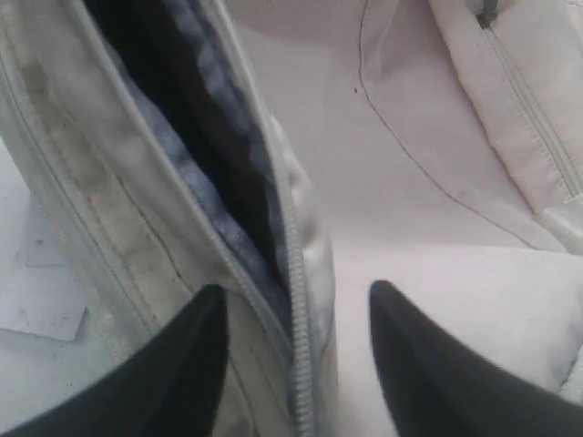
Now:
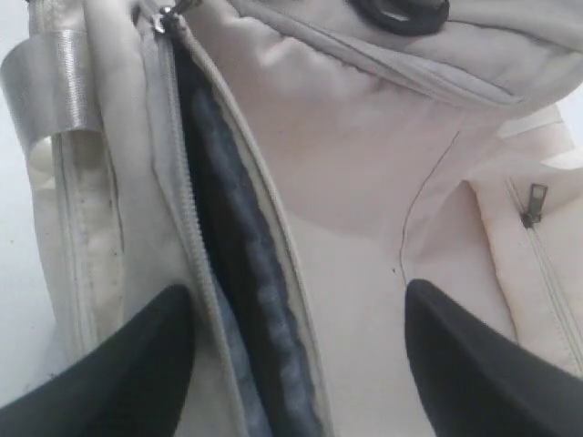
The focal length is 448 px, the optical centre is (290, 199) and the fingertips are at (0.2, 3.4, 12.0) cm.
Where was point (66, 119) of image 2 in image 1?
out of view
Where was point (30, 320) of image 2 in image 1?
[3, 191]
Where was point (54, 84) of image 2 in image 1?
out of view
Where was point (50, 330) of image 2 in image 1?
[26, 201]
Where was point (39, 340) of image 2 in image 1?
[18, 210]
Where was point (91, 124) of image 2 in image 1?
out of view
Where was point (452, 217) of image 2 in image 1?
[406, 24]
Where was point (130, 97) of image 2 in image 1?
out of view
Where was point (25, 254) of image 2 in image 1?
out of view
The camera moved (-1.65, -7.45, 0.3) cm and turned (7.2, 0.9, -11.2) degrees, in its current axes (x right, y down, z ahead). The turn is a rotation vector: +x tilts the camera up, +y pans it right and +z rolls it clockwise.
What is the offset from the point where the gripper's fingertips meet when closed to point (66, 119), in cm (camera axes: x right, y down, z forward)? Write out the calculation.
In image 1: out of view, so can't triangulate
Estimated depth ≈ 12.3 cm
Right of the camera = (x - centre x) * depth / focal length = (66 - 290) * 12.3 / 448 = -6.2 cm
Down from the camera = (y - centre y) * depth / focal length = (119 - 199) * 12.3 / 448 = -2.2 cm
From the fingertips = (right, down, depth) - fingertips = (-6.2, -2.2, 12.3) - (0.2, 3.4, 12.0) = (-6.4, -5.6, 0.3) cm
Between the fingers? no
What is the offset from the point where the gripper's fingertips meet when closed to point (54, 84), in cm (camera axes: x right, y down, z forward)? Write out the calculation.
In image 1: out of view, so can't triangulate
Estimated depth ≈ 12.4 cm
Right of the camera = (x - centre x) * depth / focal length = (54 - 290) * 12.4 / 448 = -6.5 cm
Down from the camera = (y - centre y) * depth / focal length = (84 - 199) * 12.4 / 448 = -3.2 cm
From the fingertips = (right, down, depth) - fingertips = (-6.5, -3.2, 12.4) - (0.2, 3.4, 12.0) = (-6.7, -6.6, 0.4) cm
Between the fingers? no
